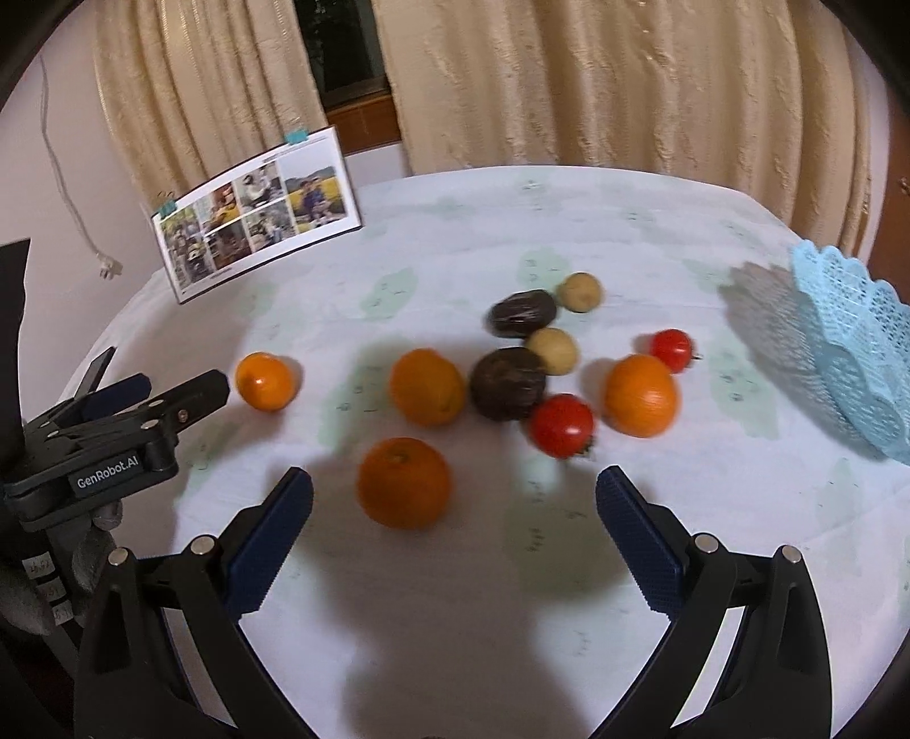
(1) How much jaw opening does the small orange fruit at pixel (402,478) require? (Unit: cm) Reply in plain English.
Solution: Around 3.7 cm across.
